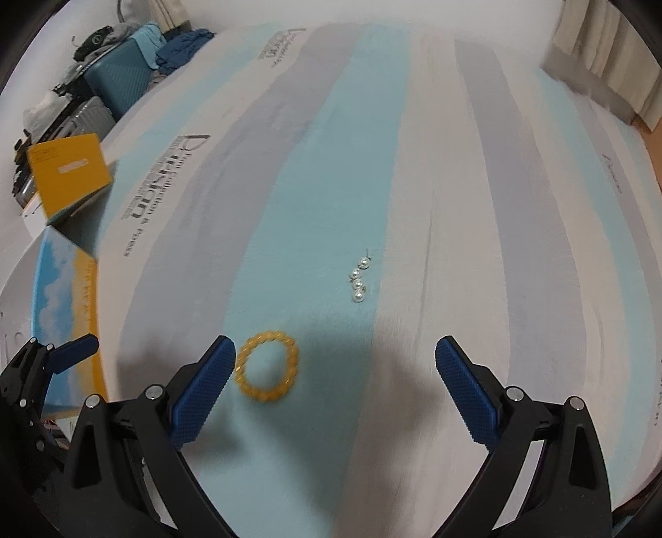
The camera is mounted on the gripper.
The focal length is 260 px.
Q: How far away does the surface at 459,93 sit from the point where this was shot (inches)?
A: 16.2 inches
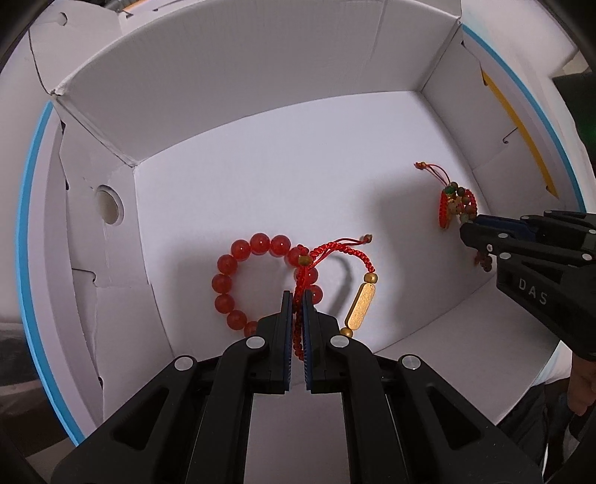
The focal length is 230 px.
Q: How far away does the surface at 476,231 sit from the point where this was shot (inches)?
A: 5.0 inches
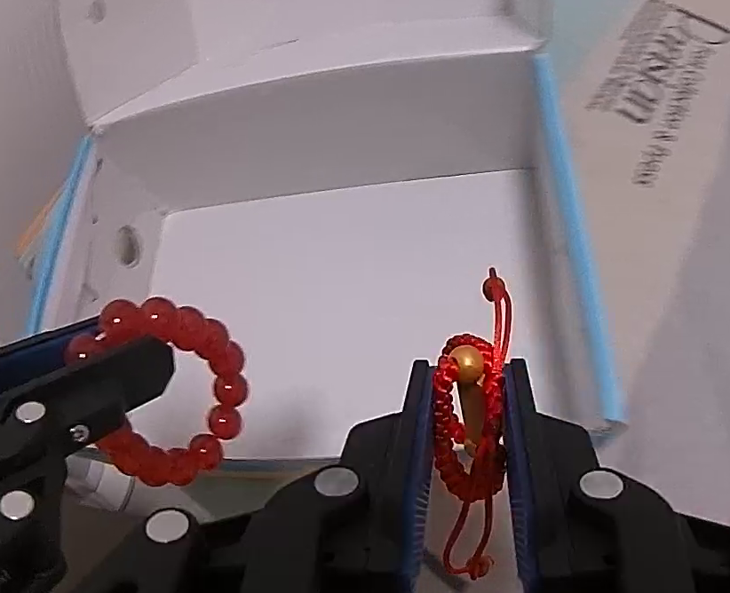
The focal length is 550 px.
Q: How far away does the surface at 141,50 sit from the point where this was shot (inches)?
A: 17.2 inches
